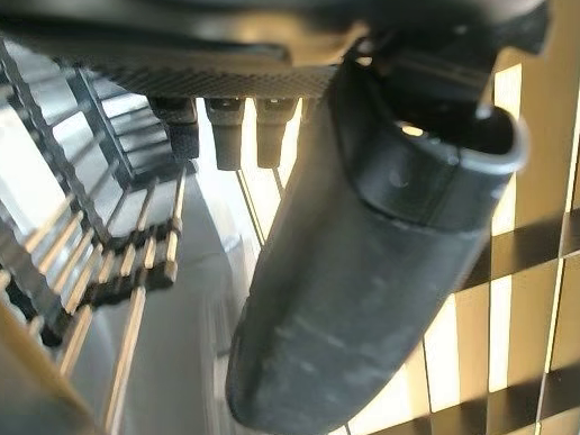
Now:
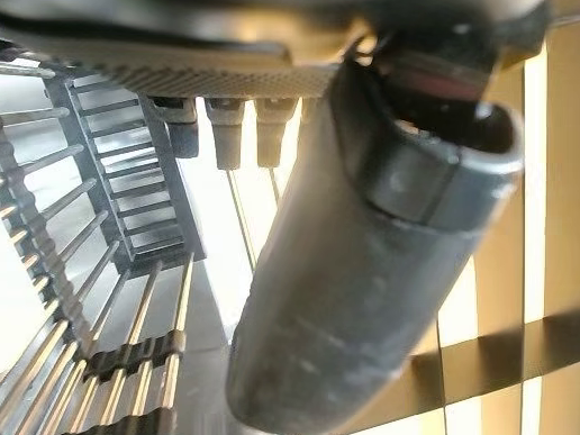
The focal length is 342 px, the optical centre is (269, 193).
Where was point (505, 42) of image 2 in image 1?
on the gripper
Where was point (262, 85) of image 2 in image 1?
on the gripper
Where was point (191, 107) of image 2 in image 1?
on the gripper
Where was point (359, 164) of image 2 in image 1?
on the gripper
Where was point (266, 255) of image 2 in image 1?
on the gripper
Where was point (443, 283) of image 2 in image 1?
on the gripper
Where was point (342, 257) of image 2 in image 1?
on the gripper
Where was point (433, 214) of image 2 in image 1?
on the gripper
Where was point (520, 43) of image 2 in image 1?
on the gripper
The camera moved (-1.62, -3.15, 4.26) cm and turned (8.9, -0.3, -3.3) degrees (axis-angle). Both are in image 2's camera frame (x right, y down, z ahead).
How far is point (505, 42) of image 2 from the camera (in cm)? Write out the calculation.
In image 1: it moves with the camera, so can't triangulate
Depth by eye ≈ 5.5 cm
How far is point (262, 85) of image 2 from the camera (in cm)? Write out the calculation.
In image 1: it moves with the camera, so can't triangulate
Depth by eye ≈ 8.3 cm
